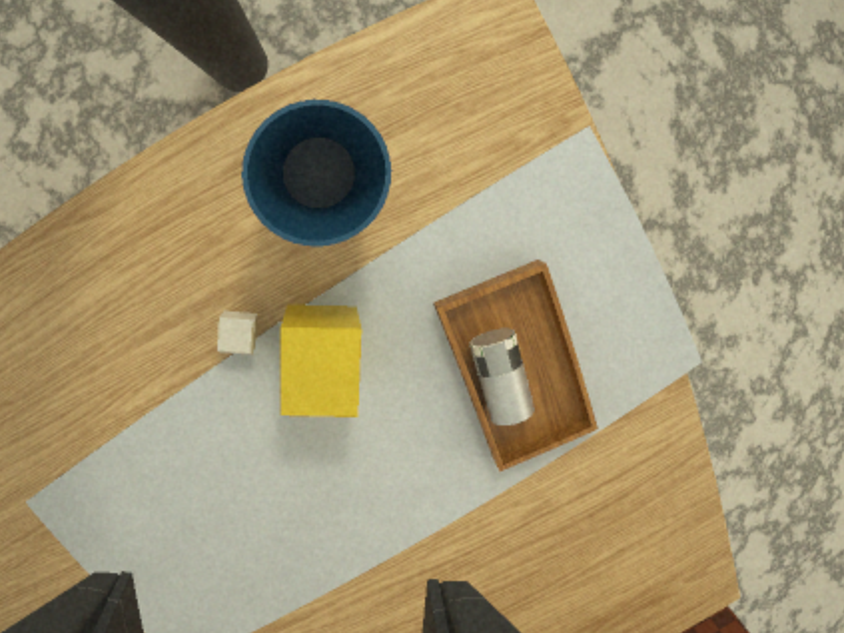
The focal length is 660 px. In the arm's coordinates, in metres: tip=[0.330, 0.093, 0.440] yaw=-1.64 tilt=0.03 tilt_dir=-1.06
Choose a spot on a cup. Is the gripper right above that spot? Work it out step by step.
Cup: pixel (316, 172)
Where the gripper would land: (314, 270)
Error right in the image ≈ 0.000 m
Error up in the image ≈ 0.067 m
Image right, in the arm's axes = (cos(yaw), sin(yaw)) = (cos(-1.64), sin(-1.64)) = (-0.069, -0.998)
Image up, in the arm's axes = (-sin(yaw), cos(yaw)) = (0.998, -0.069)
Move = error right × image right + error up × image up = 0.000 × (-0.069, -0.998) + 0.067 × (0.998, -0.069) = (0.067, -0.005) m
New position = tip + move = (0.330, 0.093) + (0.067, -0.005) = (0.397, 0.088) m
Length of the move = √(0.067² + (-0.005)²) = 0.067 m
Lined up (within 0.02 m)? 0.067 ≥ 0.02, so no
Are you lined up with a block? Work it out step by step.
Block: pixel (320, 360)
Where the gripper would land: (314, 270)
Error right in the image ≈ 0.004 m
Error up in the image ≈ -0.045 m
Image right, in the arm's axes = (cos(yaw), sin(yaw)) = (cos(-1.64), sin(-1.64)) = (-0.069, -0.998)
Image up, in the arm's axes = (-sin(yaw), cos(yaw)) = (0.998, -0.069)
Move = error right × image right + error up × image up = 0.004 × (-0.069, -0.998) + (-0.045) × (0.998, -0.069) = (-0.045, -0.001) m
New position = tip + move = (0.330, 0.093) + (-0.045, -0.001) = (0.285, 0.092) m
Length of the move = √((-0.045)² + (-0.001)²) = 0.045 m
Lined up (within 0.02 m)? 0.045 ≥ 0.02, so no
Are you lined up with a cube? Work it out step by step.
Cube: pixel (238, 332)
Where the gripper would land: (314, 270)
Error right in the image ≈ -0.051 m
Error up in the image ≈ -0.039 m
Image right, in the arm's axes = (cos(yaw), sin(yaw)) = (cos(-1.64), sin(-1.64)) = (-0.069, -0.998)
Image up, in the arm's axes = (-sin(yaw), cos(yaw)) = (0.998, -0.069)
Move = error right × image right + error up × image up = -0.051 × (-0.069, -0.998) + (-0.039) × (0.998, -0.069) = (-0.035, 0.054) m
New position = tip + move = (0.330, 0.093) + (-0.035, 0.054) = (0.295, 0.147) m
Length of the move = √((-0.035)² + 0.054²) = 0.064 m
Lined up (within 0.02 m)? 0.064 ≥ 0.02, so no
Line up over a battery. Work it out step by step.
Battery: pixel (501, 376)
Where the gripper would land: (314, 270)
Error right in the image ≈ 0.128 m
Error up in the image ≈ -0.064 m
Image right, in the arm's axes = (cos(yaw), sin(yaw)) = (cos(-1.64), sin(-1.64)) = (-0.069, -0.998)
Image up, in the arm's axes = (-sin(yaw), cos(yaw)) = (0.998, -0.069)
Move = error right × image right + error up × image up = 0.128 × (-0.069, -0.998) + (-0.064) × (0.998, -0.069) = (-0.073, -0.123) m
New position = tip + move = (0.330, 0.093) + (-0.073, -0.123) = (0.257, -0.030) m
Length of the move = √((-0.073)² + (-0.123)²) = 0.143 m
Lined up before the move (within 0.02 m)? 0.143 ≥ 0.02, so no
